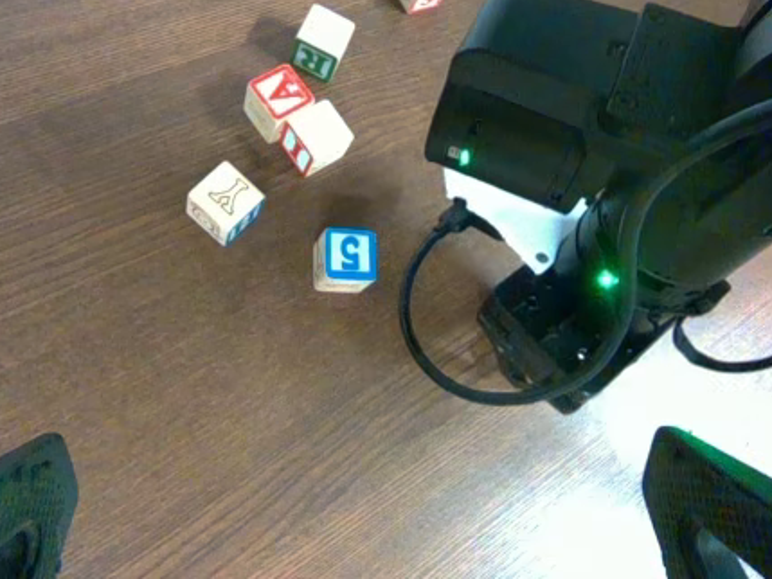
How broad is the block at 224,200?

Something like 1.4 inches.

Guess how far the block at 224,200 is from the lens.

Its depth is about 12.5 inches.

